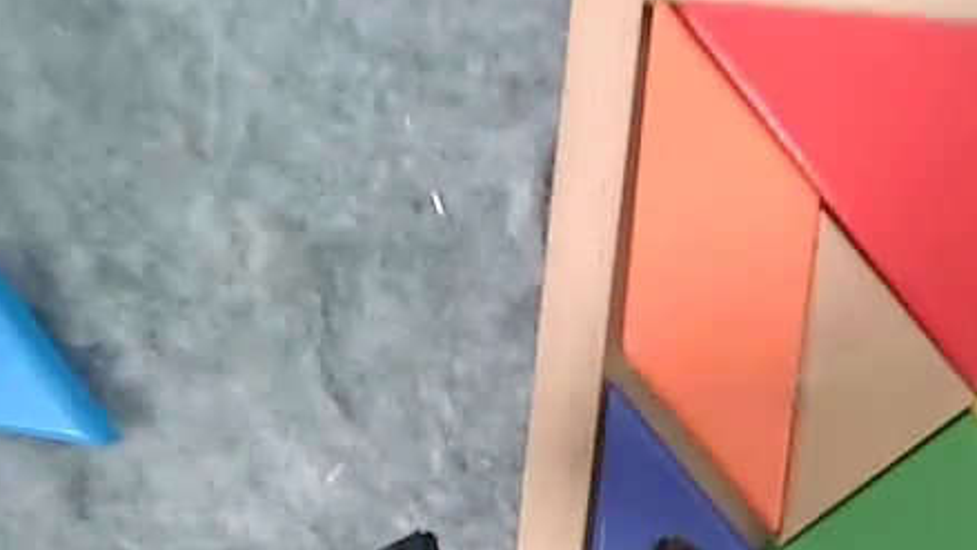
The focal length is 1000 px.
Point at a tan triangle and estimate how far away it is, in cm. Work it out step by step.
Location: (877, 393)
Edges: (799, 376), (971, 400)
Apparent size = √((971 - 799)² + (400 - 376)²) = 174 px
Physical size ≈ 2.4 cm
Distance = focal length · physical size / apparent size = 1000 · 2.4 / 174 = 13.8 cm
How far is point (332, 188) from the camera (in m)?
0.153
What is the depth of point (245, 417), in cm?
16.0
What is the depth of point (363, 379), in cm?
15.7
